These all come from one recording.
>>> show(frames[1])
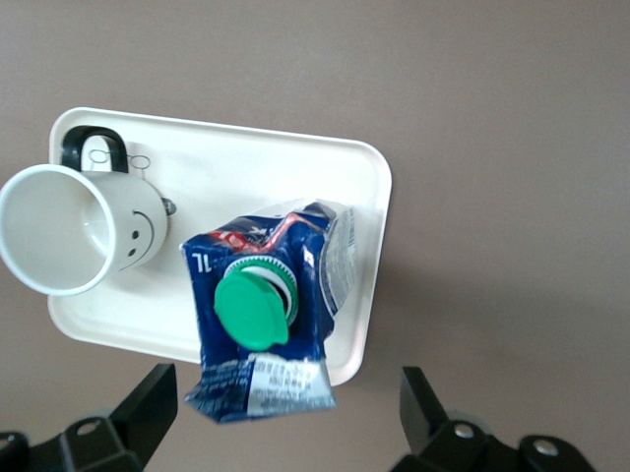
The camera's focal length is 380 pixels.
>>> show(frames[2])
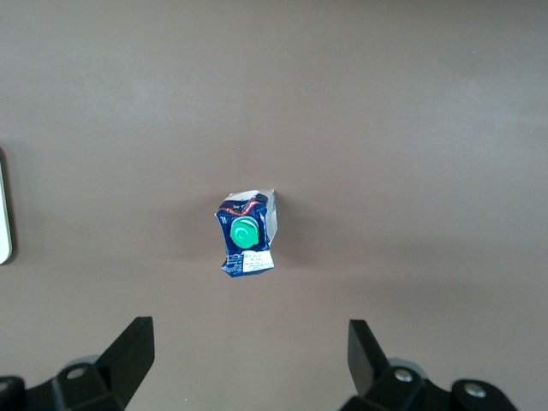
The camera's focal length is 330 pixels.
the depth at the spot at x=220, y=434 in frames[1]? Its depth is about 38.1 cm.
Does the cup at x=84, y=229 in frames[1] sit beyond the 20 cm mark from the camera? yes
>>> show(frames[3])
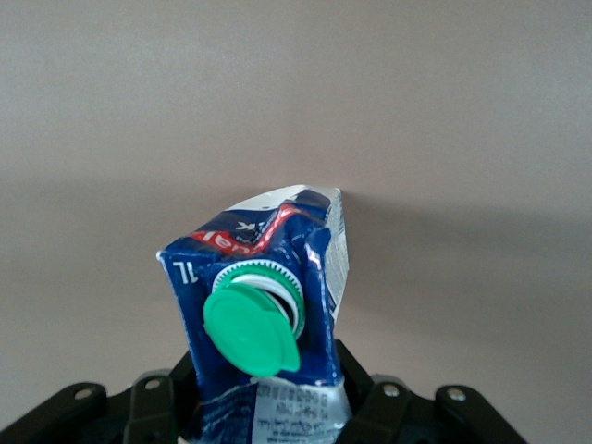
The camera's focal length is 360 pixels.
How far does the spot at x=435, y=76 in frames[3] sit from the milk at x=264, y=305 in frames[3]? Estimated: 23.0 cm.
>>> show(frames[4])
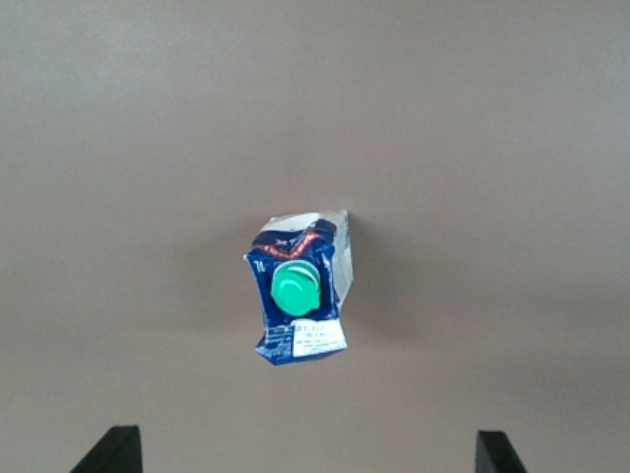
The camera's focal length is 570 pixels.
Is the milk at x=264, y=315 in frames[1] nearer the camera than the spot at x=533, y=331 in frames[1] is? yes
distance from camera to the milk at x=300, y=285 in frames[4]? That's 34.9 cm.
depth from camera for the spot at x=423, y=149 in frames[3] Roughly 27.3 cm.
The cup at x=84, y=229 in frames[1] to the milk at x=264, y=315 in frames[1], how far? Around 26.1 cm, point to point.
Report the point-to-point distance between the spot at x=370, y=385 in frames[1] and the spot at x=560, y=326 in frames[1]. I get 17.4 cm.
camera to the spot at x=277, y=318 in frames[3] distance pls About 10.6 cm.
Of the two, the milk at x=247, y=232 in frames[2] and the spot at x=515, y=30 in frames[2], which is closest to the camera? The milk at x=247, y=232 in frames[2], I think.
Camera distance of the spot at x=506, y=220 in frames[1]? Close to 31.8 cm.
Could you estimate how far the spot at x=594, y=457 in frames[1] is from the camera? Somewhere near 34.1 cm.
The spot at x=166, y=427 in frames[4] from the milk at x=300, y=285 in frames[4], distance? Looks like 34.1 cm.
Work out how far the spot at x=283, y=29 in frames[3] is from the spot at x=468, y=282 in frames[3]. Around 24.8 cm, point to point.
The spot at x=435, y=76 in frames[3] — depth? I'd say 26.0 cm.
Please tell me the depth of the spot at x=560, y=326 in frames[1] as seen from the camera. Around 32.6 cm.
